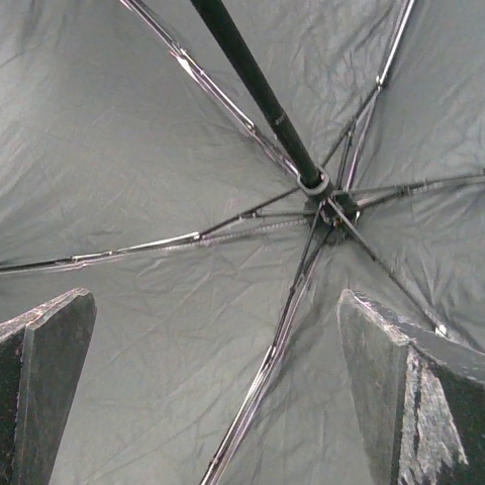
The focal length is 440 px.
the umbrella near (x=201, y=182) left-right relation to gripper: left
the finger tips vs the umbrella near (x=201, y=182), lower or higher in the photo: lower
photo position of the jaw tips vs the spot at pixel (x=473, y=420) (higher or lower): higher
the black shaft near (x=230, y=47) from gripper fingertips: 3.9 inches
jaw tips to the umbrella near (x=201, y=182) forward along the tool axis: 8.4 inches
